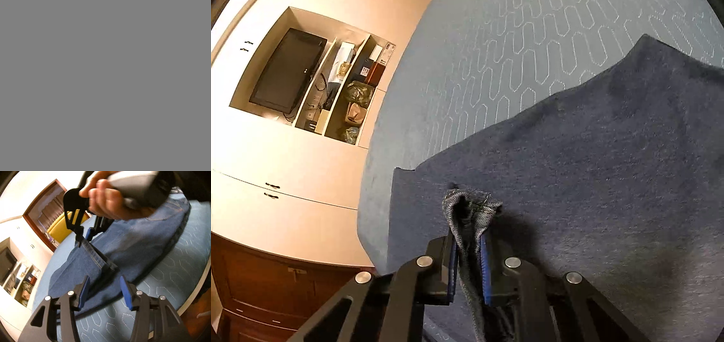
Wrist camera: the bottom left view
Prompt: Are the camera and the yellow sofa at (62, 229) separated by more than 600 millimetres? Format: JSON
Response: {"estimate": true}

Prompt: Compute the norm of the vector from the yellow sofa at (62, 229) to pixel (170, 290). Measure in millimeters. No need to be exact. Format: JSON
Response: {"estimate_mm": 1813}

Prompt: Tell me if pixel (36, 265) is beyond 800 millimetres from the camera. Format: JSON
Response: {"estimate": true}

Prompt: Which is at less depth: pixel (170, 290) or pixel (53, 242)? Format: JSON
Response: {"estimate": "pixel (170, 290)"}

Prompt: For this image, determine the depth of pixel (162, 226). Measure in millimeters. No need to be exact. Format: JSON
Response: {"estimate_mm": 182}

